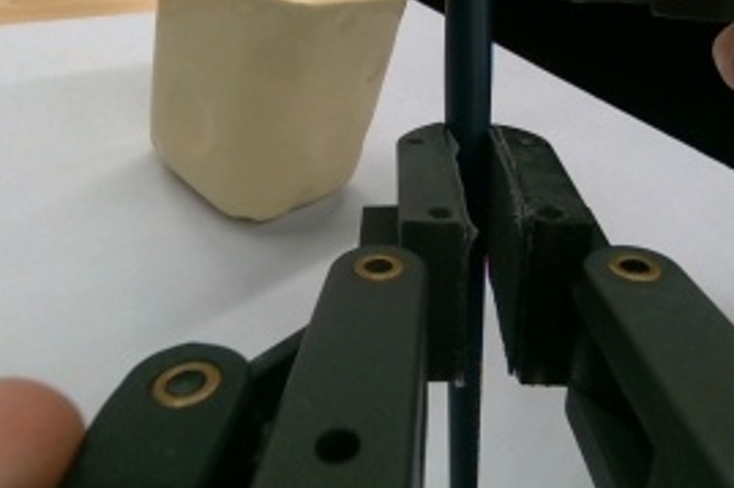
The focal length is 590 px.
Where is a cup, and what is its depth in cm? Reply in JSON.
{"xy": [279, 9], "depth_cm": 21.2}
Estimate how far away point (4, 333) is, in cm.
19.9
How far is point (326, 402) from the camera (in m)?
0.051
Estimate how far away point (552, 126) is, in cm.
45.1
